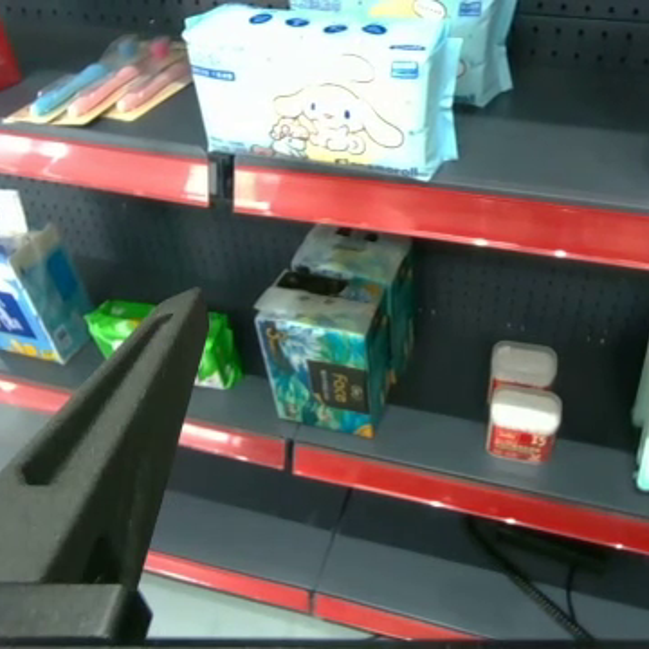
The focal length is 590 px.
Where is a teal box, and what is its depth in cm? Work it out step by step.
Location: (323, 323)
Opposite edges: (262, 345), (387, 362)
Span in the image = √((387 - 262)² + (362 - 345)²) = 126 px
True span ≈ 15.1 cm
Depth = focal length · true span / span in the image = 590 · 15.1 / 126 = 70.7 cm
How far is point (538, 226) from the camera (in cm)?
45.9
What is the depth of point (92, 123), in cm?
54.9
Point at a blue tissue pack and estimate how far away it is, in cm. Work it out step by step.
Location: (323, 83)
Opposite edges: (195, 81), (452, 101)
Span in the image = √((452 - 195)² + (101 - 81)²) = 258 px
True span ≈ 20.5 cm
Depth = focal length · true span / span in the image = 590 · 20.5 / 258 = 46.9 cm
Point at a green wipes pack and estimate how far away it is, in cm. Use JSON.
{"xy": [114, 321], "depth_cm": 77.3}
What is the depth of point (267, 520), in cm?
104.7
